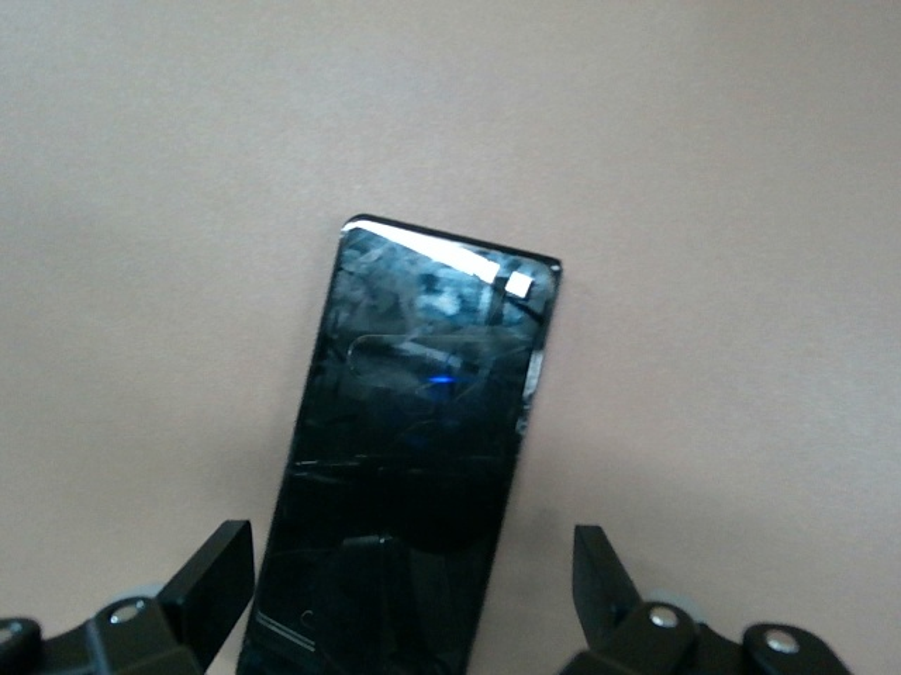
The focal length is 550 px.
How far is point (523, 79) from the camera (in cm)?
18.4
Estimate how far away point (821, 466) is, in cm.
18.5
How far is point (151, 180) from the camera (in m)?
0.183
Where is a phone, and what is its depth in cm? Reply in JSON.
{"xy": [427, 364], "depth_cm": 17.2}
